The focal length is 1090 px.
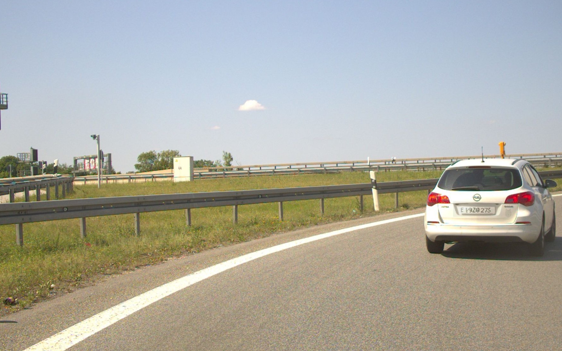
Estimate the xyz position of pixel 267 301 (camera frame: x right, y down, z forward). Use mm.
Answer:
(-147, 1352, 11783)

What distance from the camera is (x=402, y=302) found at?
39.2ft

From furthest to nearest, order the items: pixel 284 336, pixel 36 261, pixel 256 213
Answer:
pixel 256 213 → pixel 36 261 → pixel 284 336

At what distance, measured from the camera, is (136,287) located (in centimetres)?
1281

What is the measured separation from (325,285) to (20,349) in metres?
5.28

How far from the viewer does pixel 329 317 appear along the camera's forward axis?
35.8 ft

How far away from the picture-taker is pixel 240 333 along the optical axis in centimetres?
968

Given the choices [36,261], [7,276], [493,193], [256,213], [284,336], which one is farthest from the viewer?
[256,213]

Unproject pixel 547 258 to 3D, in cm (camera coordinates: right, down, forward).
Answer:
(388, 120, 1597)

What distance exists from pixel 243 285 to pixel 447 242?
391 cm

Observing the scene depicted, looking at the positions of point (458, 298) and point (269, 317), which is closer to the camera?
point (269, 317)

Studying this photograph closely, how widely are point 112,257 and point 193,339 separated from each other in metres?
6.74

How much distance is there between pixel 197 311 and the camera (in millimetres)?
10953

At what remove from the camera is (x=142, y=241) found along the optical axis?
60.0ft

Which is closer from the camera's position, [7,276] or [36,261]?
[7,276]

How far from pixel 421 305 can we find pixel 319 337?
2463mm

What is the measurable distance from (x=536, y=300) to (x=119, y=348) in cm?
538

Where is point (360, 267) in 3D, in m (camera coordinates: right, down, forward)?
(1.12, 1.29, 15.45)

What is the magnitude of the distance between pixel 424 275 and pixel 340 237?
19.4ft

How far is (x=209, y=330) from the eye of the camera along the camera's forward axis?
980 centimetres

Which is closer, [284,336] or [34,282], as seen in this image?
[284,336]

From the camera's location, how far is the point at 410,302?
1198 centimetres

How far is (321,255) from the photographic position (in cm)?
1710
